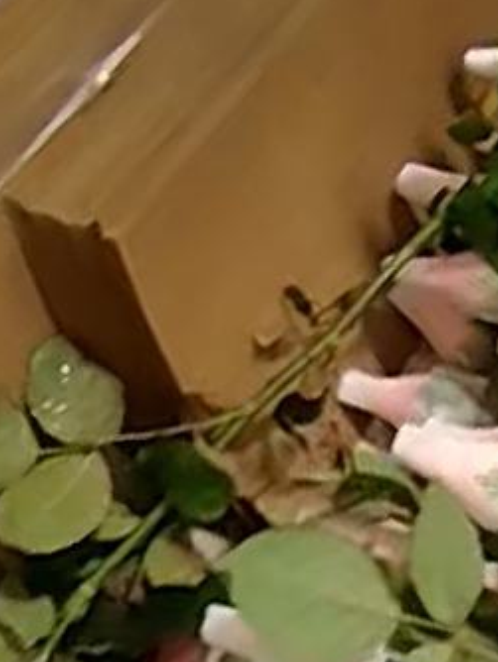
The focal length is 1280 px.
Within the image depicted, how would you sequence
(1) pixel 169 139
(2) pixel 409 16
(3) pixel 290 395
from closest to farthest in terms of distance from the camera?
1. (1) pixel 169 139
2. (3) pixel 290 395
3. (2) pixel 409 16

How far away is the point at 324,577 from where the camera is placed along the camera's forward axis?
46.1cm

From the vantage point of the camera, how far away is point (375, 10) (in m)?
0.631

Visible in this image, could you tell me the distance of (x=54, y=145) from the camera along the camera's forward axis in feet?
1.739

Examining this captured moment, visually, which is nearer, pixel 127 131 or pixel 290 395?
pixel 127 131

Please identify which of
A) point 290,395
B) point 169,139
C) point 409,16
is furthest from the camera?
point 409,16

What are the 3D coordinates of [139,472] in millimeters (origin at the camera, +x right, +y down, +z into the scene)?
(-48, 62, 562)

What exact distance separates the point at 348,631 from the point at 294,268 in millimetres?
212

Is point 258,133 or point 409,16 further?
point 409,16

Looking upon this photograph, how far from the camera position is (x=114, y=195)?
19.51 inches

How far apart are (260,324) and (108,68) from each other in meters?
0.139

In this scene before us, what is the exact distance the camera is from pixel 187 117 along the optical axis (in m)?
0.523

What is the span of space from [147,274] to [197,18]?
125 mm

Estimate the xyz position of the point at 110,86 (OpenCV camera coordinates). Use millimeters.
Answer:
(-60, -105, 548)

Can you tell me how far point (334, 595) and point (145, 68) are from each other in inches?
9.37

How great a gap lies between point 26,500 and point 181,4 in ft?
0.749

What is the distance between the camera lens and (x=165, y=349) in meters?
0.547

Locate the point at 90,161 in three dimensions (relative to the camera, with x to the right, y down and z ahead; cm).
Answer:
(-6.5, -6.9, 51.9)

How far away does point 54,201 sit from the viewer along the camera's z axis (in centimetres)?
51.5

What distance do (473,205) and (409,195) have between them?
0.105 m

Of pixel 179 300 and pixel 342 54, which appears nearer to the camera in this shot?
pixel 179 300

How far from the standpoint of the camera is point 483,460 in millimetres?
548

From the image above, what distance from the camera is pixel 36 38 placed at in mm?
532
